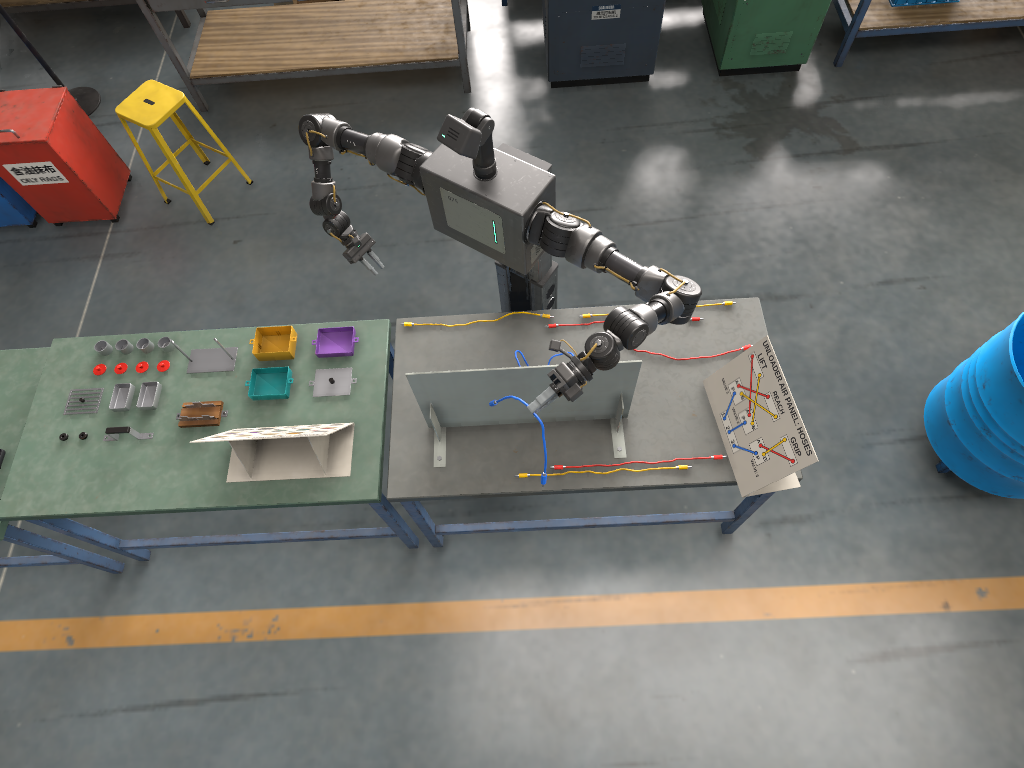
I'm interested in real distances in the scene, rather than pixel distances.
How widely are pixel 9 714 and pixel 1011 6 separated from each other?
629.6cm

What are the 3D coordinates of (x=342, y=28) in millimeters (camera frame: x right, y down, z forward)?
(-1073, -2251, 4102)

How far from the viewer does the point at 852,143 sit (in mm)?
3778

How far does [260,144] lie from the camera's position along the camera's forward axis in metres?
4.042

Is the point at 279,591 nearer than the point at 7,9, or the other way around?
the point at 279,591

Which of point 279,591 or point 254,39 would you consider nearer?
point 279,591

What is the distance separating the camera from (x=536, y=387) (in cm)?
197.0

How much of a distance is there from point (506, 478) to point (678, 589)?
3.565 feet

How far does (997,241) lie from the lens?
11.215 feet

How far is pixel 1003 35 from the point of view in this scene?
411.2 cm

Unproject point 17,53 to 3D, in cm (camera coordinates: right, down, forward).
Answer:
(-349.6, -233.7, 458.0)

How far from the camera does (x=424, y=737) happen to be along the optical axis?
2.533 meters

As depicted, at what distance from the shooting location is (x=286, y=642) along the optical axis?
8.918ft

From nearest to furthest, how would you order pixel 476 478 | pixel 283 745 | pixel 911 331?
pixel 476 478
pixel 283 745
pixel 911 331

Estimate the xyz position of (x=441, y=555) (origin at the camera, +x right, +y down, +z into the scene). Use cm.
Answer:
(-31.0, 75.3, 284.4)

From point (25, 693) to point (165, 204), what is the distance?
2.630 m

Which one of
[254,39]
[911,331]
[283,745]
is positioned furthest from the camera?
[254,39]

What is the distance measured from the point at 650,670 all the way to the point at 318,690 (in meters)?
1.344

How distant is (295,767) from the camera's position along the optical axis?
251.1cm

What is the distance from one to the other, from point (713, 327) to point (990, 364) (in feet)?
3.627

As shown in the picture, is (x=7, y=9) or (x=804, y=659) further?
(x=7, y=9)

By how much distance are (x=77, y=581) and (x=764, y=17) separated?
4.585 metres

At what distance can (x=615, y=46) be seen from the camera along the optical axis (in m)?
3.843
